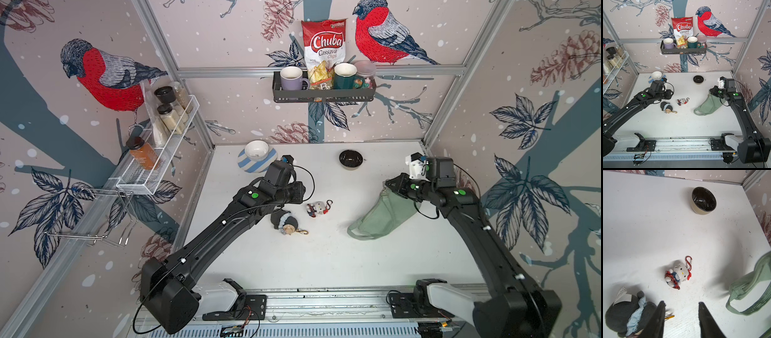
Input: What distance along the pointing axis separates the jaws from the dark plush charm near <626, 313> (cm)?
Output: Something like 6.0 centimeters.
Input: What distance along the pointing axis separates the jaws from the white cat charm near <676, 273> (cm)?
Output: Something like 16.6 centimeters.
Input: How far left/right must the TCP travel to sit in line with the dark plush charm near <626, 313> (cm)?
Output: Approximately 11.9 centimeters to the left.
Input: Work out how far left or right the white cat charm near <676, 273> is from the claw. In cm, please.
Output: 1.9 centimeters to the left, roughly.
